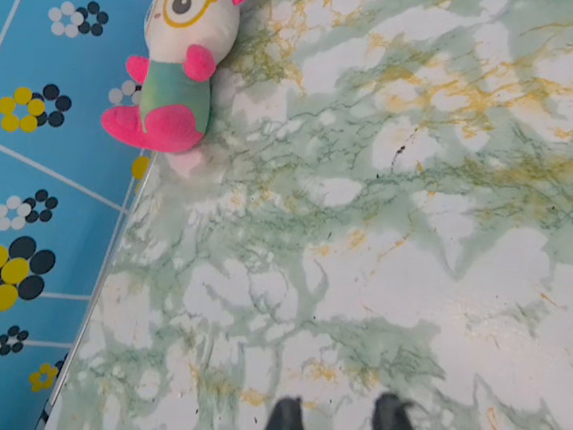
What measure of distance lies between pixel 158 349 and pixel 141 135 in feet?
0.64

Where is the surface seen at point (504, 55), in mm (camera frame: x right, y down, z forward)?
(157, -107, 358)

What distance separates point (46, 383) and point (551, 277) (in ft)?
2.02

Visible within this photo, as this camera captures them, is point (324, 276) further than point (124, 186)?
No

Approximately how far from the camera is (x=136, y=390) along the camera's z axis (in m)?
0.54

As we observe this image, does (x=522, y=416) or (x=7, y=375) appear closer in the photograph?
(x=522, y=416)

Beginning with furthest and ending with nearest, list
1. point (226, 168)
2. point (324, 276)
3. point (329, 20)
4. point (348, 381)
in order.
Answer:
1. point (226, 168)
2. point (329, 20)
3. point (324, 276)
4. point (348, 381)

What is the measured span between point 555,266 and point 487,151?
0.08 m

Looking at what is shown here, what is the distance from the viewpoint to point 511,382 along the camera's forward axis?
1.041ft

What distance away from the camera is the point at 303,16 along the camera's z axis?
0.51 metres

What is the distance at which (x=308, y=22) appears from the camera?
503 mm

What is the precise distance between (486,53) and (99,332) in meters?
0.47

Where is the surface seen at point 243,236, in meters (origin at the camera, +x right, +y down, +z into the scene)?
(-0.035, 0.015, 0.496)

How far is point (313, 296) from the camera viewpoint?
0.43 meters

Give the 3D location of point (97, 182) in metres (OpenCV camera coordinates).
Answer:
(-0.226, -0.042, 0.675)

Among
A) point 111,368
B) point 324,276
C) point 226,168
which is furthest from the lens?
point 111,368

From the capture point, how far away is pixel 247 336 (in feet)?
1.52

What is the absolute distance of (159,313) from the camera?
1.801ft

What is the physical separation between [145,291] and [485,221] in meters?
0.36

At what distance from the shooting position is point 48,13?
1.901 feet

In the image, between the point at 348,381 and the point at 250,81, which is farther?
the point at 250,81

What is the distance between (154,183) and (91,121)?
0.12 m

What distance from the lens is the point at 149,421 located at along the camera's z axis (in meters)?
0.52
